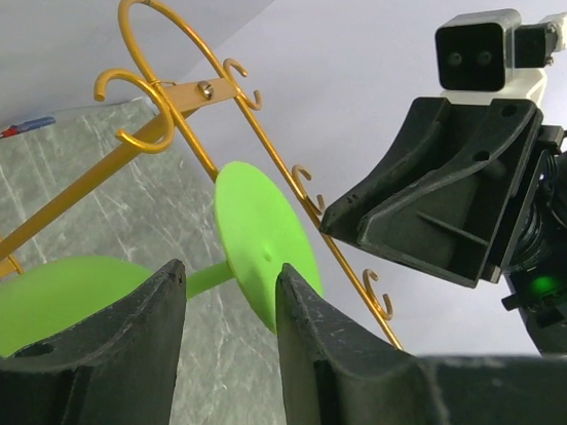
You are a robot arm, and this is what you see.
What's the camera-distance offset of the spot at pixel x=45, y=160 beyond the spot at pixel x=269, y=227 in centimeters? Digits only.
35.5
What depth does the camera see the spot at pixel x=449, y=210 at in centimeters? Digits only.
22.8
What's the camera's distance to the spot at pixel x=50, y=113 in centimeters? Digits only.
56.3
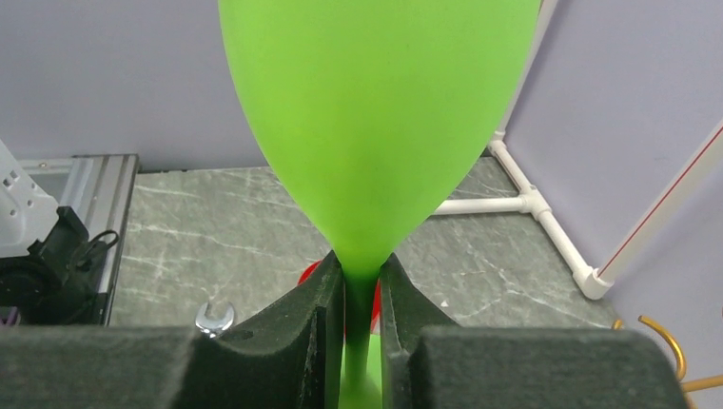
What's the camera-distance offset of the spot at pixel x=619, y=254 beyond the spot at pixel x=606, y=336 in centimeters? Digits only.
52.6
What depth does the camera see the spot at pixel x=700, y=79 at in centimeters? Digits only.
48.8
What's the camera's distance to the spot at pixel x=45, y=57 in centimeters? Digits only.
59.3
